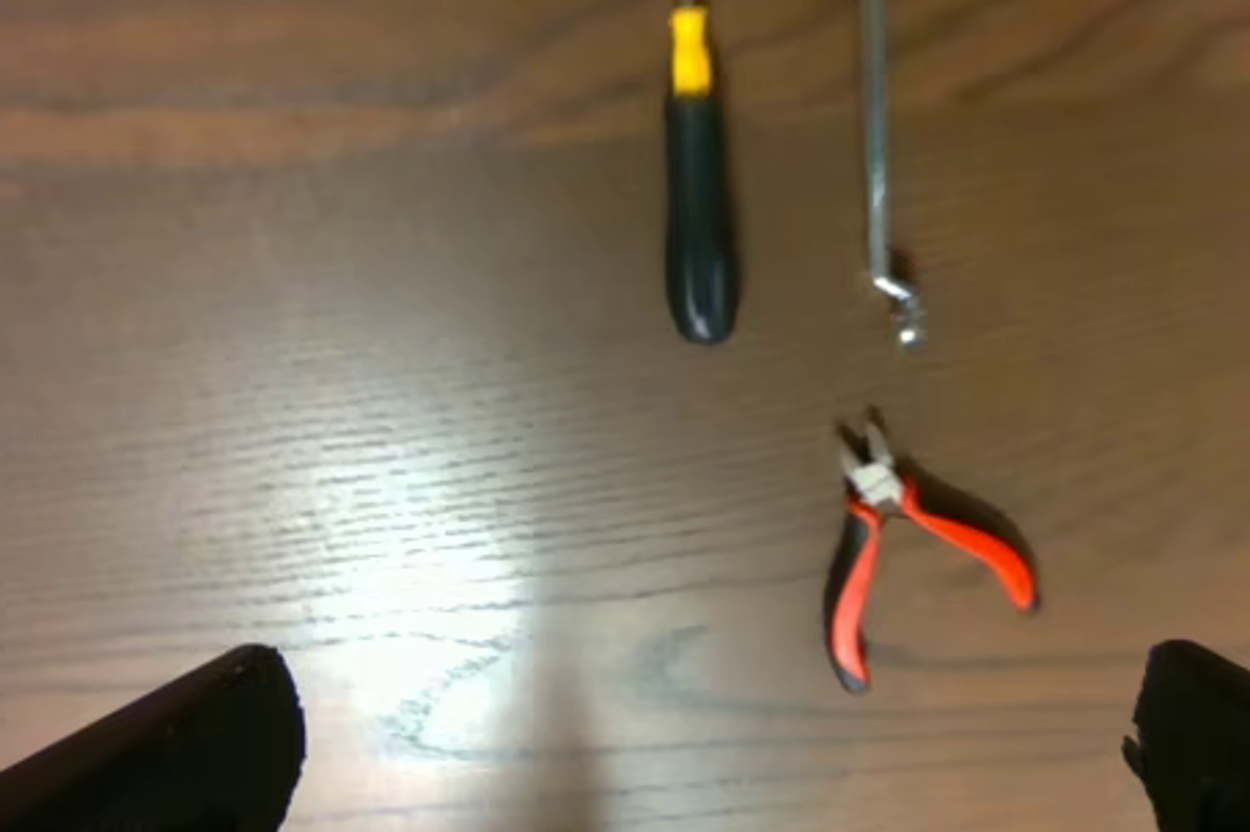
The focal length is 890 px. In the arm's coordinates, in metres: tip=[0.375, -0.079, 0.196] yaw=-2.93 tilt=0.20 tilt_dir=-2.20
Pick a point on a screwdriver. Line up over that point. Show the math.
Screwdriver: at (699, 190)
Where the gripper would land: (609, 314)
Error right in the picture: about 0.026 m
Error up in the picture: about 0.040 m
Picture right, in the arm's axes = (cos(yaw), sin(yaw)) = (cos(-2.93), sin(-2.93)) = (-0.978, -0.210)
Picture up, in the arm's axes = (-sin(yaw), cos(yaw)) = (0.210, -0.978)
Move = error right * picture right + error up * picture up = 0.026 * (-0.978, -0.210) + 0.040 * (0.210, -0.978) = (-0.017, -0.045) m
New position = tip + move = (0.375, -0.079) + (-0.017, -0.045) = (0.358, -0.124) m
Length of the move = sqrt((-0.017)^2 + (-0.045)^2) = 0.048 m
Lined up already (within 0.02 m)? 0.048 >= 0.02, so no
